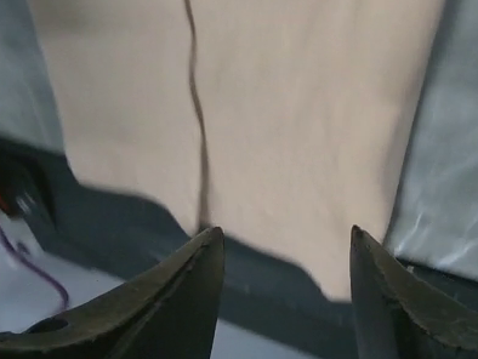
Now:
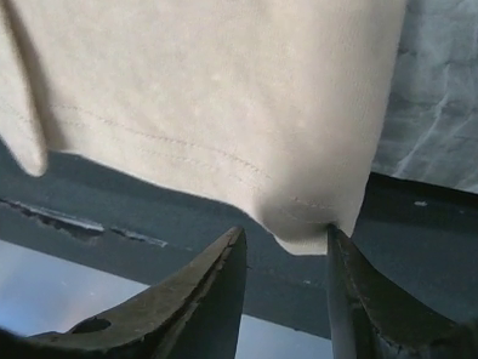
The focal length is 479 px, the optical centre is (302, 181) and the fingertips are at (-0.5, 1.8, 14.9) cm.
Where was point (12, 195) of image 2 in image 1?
[151, 249]
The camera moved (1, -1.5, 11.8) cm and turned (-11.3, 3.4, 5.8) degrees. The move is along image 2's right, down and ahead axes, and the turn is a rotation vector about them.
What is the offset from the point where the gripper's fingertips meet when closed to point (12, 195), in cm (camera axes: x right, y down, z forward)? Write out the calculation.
In image 1: (151, 249)
Lens distortion: small
With the camera's turn undone = (151, 249) rotated by (11.3, -3.4, -5.8) degrees = (124, 171)
Disparity in x = 124 - 12 = 112 px
Pixels from centre = 124 - 302 = -178 px
Depth = (focal length * move right - pixels from centre * move ahead) / disparity = (479 * 1 - (-178) * 11.8) / 112 = (479 - (-2100.4)) / 112 = 2579.4 / 112 = 23.0 cm
Right of the camera ~ -14.1 cm
Down from the camera ~ 0.7 cm
From the fingertips = (right, down, depth) - fingertips = (-14.1, 0.7, 23.0) - (-0.5, 1.8, 14.9) = (-13.6, -1.1, 8.1) cm
Would the fingertips close on that exact spot? no
